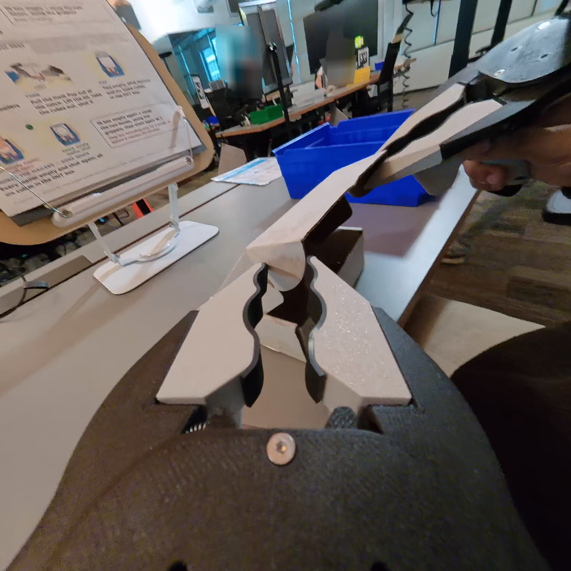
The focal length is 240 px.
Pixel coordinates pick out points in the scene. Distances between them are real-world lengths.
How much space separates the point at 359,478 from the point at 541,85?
0.823 ft

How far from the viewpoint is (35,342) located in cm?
34.7

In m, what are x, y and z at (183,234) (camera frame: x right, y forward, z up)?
(-0.223, 0.525, 0.112)

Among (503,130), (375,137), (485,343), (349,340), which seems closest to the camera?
(349,340)

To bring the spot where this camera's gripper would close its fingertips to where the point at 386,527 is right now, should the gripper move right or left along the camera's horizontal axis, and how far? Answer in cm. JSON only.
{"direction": "right", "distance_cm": 1.7}

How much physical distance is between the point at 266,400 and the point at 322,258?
14.8 centimetres

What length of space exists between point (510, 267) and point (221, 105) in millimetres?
3236

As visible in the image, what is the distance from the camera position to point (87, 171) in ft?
1.047

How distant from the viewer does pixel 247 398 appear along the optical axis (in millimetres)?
73

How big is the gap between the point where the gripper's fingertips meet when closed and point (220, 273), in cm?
24.7

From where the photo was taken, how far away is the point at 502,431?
0.144 m

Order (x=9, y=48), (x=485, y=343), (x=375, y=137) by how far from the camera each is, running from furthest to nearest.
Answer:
(x=375, y=137)
(x=9, y=48)
(x=485, y=343)

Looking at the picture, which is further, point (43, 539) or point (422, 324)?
point (422, 324)

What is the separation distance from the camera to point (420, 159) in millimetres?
192

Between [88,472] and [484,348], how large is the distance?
0.337 meters

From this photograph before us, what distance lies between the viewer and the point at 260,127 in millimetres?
2188

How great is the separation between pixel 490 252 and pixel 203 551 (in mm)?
1671

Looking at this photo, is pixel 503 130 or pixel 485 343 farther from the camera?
pixel 485 343

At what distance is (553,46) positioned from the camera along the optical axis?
158 millimetres

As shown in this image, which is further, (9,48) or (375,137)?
(375,137)

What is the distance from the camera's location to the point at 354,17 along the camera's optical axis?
4.497 metres

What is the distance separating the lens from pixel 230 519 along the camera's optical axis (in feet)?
0.135

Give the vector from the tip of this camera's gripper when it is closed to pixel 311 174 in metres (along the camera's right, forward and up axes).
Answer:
(0.051, 0.311, 0.200)

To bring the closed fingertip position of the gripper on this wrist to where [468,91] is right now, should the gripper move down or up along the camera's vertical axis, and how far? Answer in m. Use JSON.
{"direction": "up", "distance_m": 0.146}

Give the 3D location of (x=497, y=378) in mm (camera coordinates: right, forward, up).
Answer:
(152, 171, -66)

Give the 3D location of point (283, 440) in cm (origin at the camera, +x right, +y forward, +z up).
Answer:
(0.0, 5.2, -3.4)

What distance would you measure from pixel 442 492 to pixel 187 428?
2.14 inches
